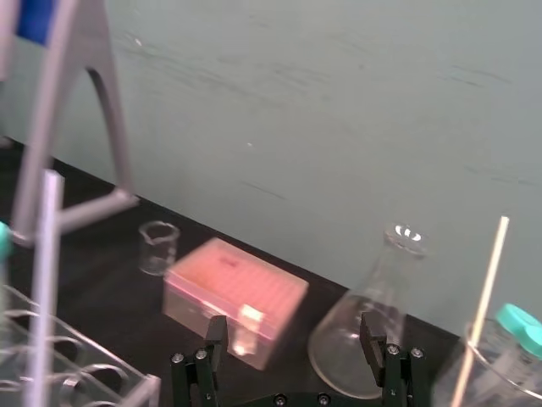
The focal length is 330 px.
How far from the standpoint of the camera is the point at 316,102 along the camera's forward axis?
2.073 ft

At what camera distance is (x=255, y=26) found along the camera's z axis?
630 mm

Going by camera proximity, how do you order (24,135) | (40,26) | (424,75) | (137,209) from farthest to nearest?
(24,135)
(424,75)
(137,209)
(40,26)

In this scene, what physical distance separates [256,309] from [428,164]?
448mm

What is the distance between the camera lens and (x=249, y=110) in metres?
0.69

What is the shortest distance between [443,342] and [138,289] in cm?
35.1

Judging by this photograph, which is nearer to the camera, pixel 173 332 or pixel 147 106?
pixel 173 332

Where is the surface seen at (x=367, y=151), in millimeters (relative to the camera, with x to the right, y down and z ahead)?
(174, -108, 626)

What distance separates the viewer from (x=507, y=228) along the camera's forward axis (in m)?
0.58

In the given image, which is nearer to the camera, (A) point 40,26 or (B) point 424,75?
(A) point 40,26

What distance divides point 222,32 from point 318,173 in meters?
0.34

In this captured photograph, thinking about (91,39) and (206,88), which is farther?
(206,88)

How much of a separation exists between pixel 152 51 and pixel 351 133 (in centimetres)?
47.3

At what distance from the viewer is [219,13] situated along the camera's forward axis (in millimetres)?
647

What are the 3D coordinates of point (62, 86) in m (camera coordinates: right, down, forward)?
(-0.214, -0.123, 0.333)

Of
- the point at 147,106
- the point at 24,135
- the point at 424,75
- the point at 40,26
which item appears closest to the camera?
the point at 40,26

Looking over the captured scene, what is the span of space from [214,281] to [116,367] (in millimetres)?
128

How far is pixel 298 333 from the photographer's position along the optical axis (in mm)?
348

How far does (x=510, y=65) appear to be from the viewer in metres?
0.50

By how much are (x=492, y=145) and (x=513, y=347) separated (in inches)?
15.92

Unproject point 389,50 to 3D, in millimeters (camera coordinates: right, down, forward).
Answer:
(194, -267, 559)

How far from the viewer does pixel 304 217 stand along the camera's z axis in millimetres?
722

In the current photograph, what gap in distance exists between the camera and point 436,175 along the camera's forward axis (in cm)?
59.2
